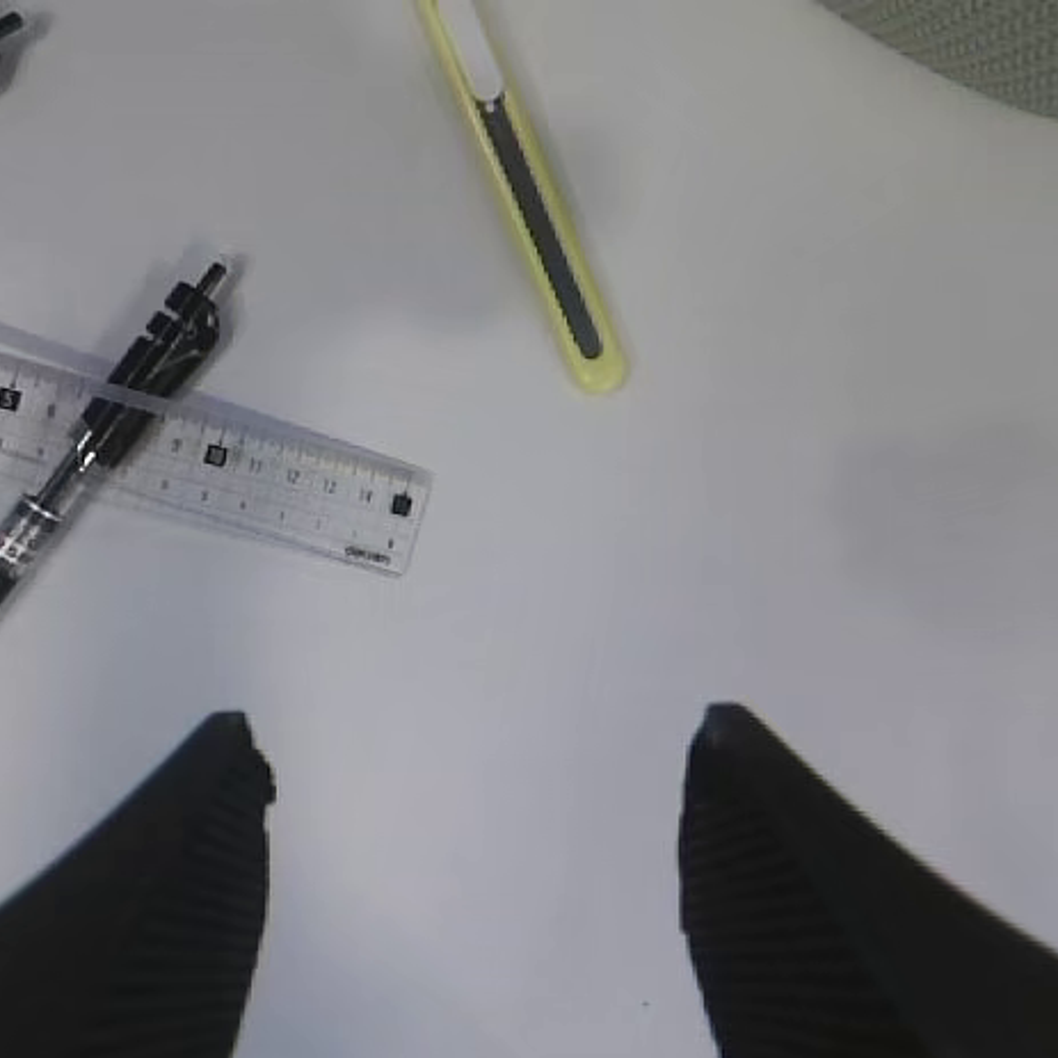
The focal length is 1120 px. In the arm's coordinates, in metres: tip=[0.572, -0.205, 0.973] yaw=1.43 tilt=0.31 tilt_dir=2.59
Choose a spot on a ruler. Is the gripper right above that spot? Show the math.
Ruler: pixel (273, 481)
Going straight down, the gripper lands at: (370, 507)
Gap right in the picture ≈ -0.025 m
Gap up in the picture ≈ 0.008 m
Picture right, in the arm's axes = (cos(yaw), sin(yaw)) = (cos(1.43), sin(1.43)) = (0.140, 0.990)
Picture up, in the arm's axes = (-sin(yaw), cos(yaw)) = (-0.990, 0.140)
Move = gap right · picture right + gap up · picture up = -0.025 · (0.140, 0.990) + 0.008 · (-0.990, 0.140) = (-0.011, -0.024) m
Goal = tip + move = (0.572, -0.205) + (-0.011, -0.024) = (0.561, -0.229) m
Distance to move = √((-0.011)² + (-0.024)²) = 0.026 m
Lined up (within 0.02 m)? 0.026 ≥ 0.02, so no
